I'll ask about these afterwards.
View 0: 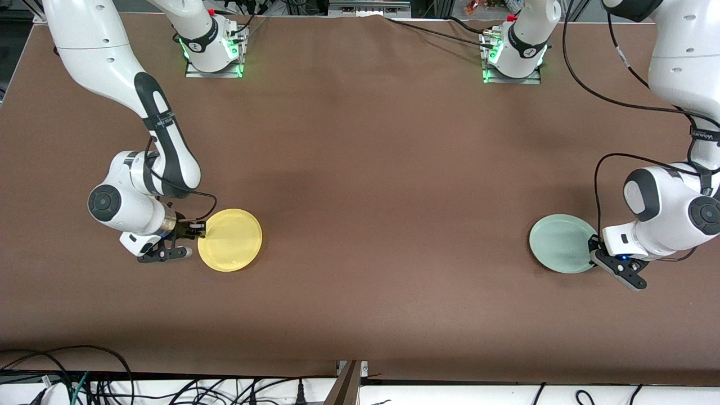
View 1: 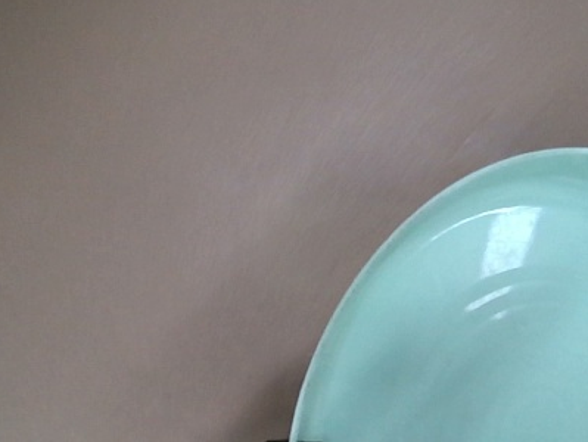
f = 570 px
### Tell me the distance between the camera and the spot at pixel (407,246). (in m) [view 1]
about 0.154 m

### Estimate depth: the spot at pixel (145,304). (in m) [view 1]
about 0.221 m

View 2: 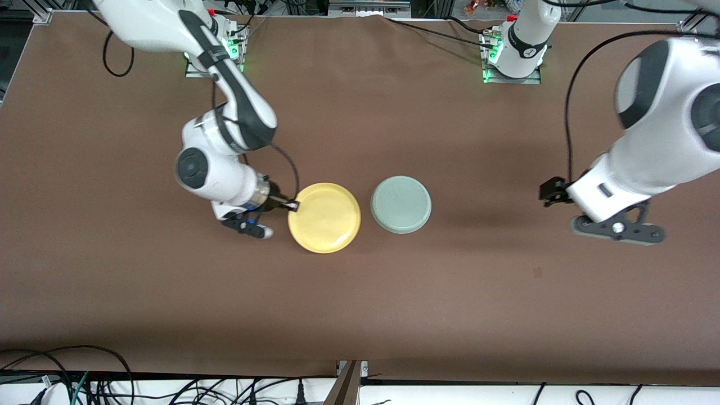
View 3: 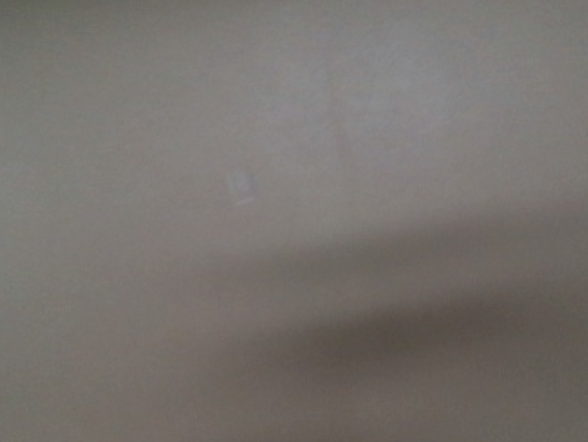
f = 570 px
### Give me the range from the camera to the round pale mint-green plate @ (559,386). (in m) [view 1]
about 0.165 m

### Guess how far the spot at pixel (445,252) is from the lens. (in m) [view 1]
about 0.156 m

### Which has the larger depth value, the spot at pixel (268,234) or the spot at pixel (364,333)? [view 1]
the spot at pixel (268,234)

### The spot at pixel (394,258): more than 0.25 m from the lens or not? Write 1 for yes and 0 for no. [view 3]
1

